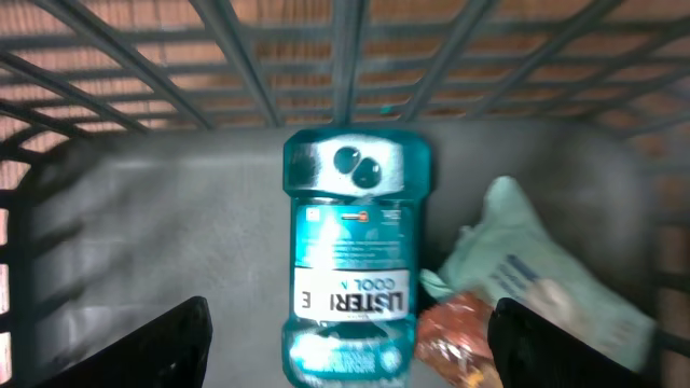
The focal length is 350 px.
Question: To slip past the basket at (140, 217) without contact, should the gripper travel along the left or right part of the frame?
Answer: right

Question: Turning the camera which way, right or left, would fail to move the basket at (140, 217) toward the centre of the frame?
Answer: right

